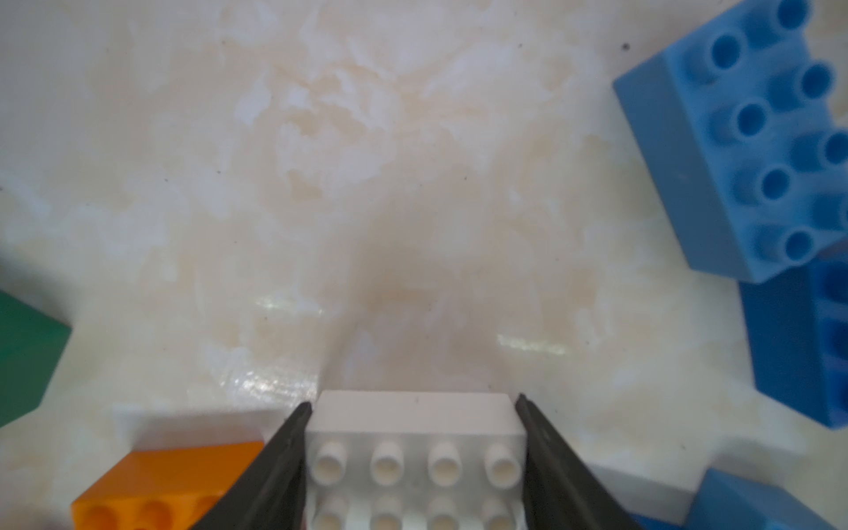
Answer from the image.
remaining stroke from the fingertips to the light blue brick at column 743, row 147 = 2 centimetres.
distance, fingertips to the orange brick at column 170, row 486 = 7 centimetres.
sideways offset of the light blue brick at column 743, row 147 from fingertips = 8 centimetres right.
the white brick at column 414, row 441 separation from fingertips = 2 centimetres.
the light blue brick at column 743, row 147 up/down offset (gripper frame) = 8 centimetres up.
